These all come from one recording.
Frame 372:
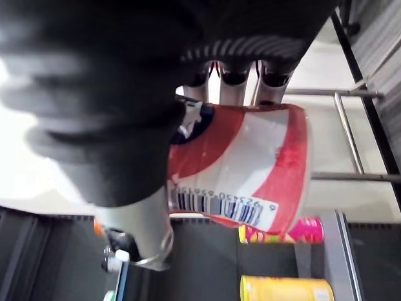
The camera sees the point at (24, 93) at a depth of 1.8 inches.
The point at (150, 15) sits 1.6 inches from the camera.
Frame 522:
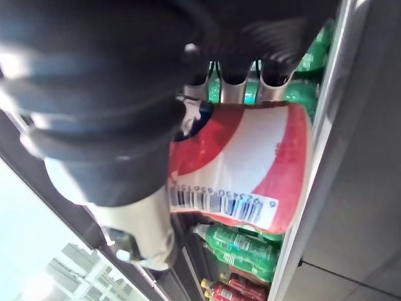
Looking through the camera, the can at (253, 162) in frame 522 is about 3.3 inches away.
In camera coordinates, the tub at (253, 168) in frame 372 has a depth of 3.4 inches.
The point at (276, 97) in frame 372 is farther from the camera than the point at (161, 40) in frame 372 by 3.3 inches.
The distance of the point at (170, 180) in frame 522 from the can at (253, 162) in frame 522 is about 1.5 inches.
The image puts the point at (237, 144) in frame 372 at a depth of 3.5 inches.
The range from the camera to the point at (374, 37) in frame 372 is 37.8 inches.
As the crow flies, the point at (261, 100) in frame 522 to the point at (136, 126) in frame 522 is 3.9 inches.
